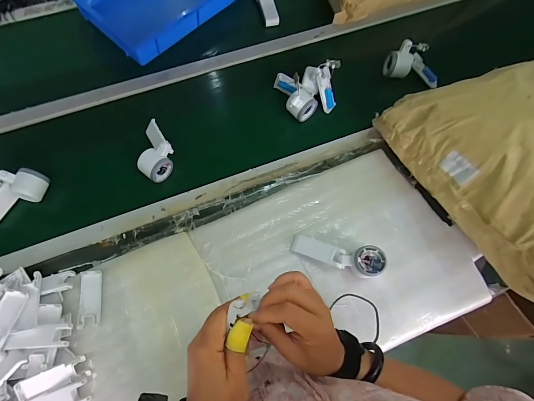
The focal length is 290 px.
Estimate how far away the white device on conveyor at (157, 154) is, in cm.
63.3
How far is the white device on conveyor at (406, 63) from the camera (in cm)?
72.4
